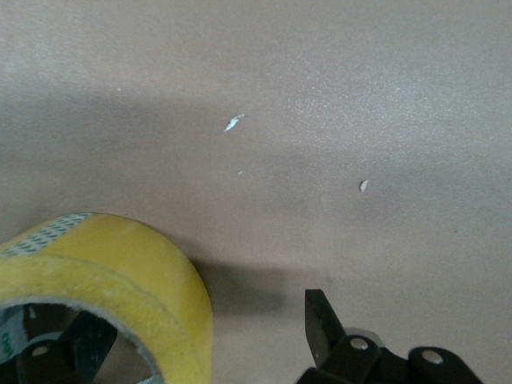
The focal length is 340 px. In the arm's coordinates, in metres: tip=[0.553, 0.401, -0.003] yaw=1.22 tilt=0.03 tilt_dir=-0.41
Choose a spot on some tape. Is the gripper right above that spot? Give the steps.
Tape: at (102, 264)
Spot straight below the gripper: (210, 298)
Offset right in the image ≈ -0.032 m
Offset up in the image ≈ 0.037 m
Image right, in the arm's axes = (cos(yaw), sin(yaw)) = (cos(1.22), sin(1.22)) = (0.344, 0.939)
Image up, in the arm's axes = (-sin(yaw), cos(yaw)) = (-0.939, 0.344)
Move = offset right * image right + offset up * image up = -0.032 * (0.344, 0.939) + 0.037 * (-0.939, 0.344) = (-0.046, -0.017) m
Goal = tip + move = (0.553, 0.401) + (-0.046, -0.017) = (0.507, 0.384) m
Distance to move = sqrt((-0.046)^2 + (-0.017)^2) = 0.049 m
Lined up (within 0.02 m)? 0.049 >= 0.02, so no
